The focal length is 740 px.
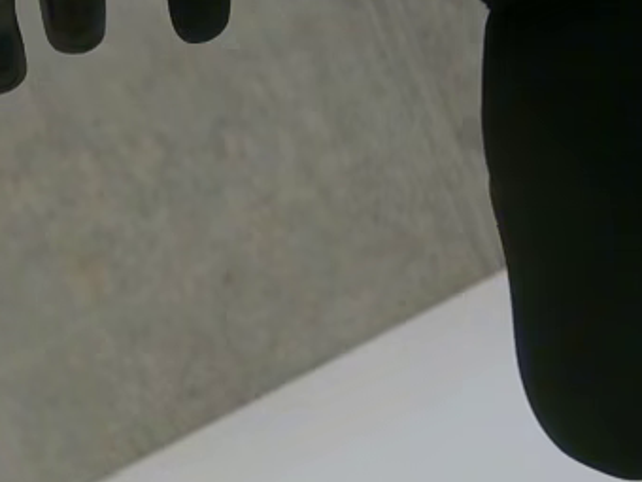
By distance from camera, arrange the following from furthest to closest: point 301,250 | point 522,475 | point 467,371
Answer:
point 301,250, point 467,371, point 522,475

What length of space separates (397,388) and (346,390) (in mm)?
47

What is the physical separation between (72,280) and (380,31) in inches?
12.26

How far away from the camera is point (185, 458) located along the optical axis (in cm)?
54.0

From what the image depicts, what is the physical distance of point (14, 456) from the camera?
0.551 metres

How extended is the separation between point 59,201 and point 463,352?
1.045ft

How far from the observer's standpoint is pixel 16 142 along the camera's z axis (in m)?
0.546

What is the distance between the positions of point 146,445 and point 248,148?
0.251 meters

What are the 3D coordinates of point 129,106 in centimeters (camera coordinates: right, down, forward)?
(-14.7, -10.2, 56.7)

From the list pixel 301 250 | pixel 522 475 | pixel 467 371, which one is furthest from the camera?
pixel 301 250

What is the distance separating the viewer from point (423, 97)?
0.626 metres

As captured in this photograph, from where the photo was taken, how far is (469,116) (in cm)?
63.7

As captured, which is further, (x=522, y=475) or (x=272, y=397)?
(x=272, y=397)

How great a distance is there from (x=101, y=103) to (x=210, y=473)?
289 mm

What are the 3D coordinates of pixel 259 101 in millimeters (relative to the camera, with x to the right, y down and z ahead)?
(-49, -108, 592)

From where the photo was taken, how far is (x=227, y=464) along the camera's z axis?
0.500 metres

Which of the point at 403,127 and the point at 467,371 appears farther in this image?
the point at 403,127

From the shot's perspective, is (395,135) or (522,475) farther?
(395,135)

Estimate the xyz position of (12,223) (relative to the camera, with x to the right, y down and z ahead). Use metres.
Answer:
(-0.236, -0.014, 0.547)

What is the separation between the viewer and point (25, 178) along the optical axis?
1.799 ft

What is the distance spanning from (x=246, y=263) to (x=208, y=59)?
16.0cm

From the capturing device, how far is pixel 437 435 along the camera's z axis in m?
0.428

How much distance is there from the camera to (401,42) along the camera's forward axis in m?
0.619
